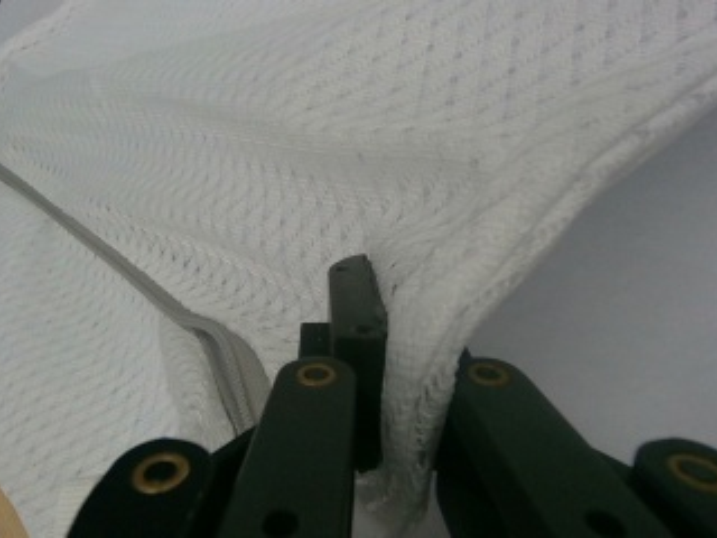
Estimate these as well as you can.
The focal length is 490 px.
For point [417, 377] versus the zipper at [86, 236], the deeper object is the zipper at [86, 236].
From the look of it, point [50, 418] is 179mm from the camera.
The distance between the lens and point [666, 164] is 122mm.
Relative to the camera, point [72, 57] sits at a depth of 288mm.
How much farther point [352, 162] is than point [404, 218] from the camera: 29mm.
The distance of the zipper at [86, 236] from point [352, 162] is about 134mm.
